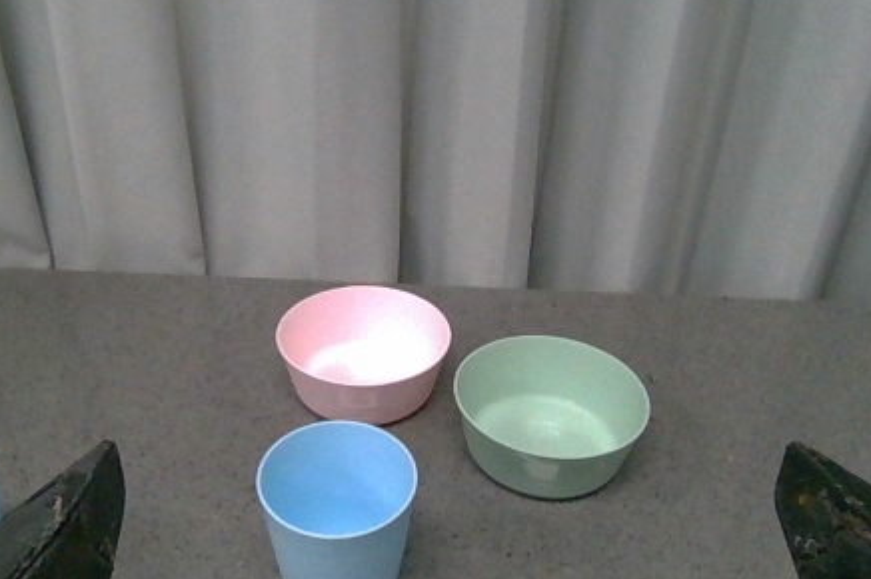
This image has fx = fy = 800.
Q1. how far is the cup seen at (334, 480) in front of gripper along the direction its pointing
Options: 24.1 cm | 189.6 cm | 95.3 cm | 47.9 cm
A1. 24.1 cm

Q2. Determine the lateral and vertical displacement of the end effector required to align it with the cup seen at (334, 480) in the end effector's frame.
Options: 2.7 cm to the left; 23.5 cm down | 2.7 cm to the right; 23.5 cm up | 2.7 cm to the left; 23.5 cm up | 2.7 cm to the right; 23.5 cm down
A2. 2.7 cm to the left; 23.5 cm down

